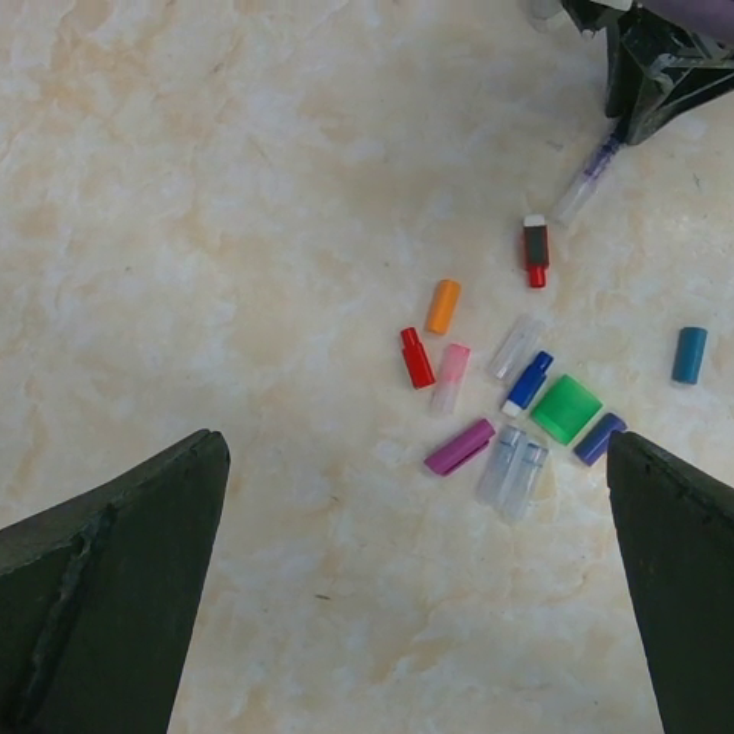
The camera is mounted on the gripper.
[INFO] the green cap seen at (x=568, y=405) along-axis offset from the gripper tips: 0.131 m
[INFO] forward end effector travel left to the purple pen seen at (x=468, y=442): 0.121 m
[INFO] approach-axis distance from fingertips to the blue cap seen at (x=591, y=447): 0.115 m
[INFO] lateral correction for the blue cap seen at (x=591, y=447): 0.095 m right
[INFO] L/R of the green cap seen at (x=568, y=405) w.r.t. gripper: Right
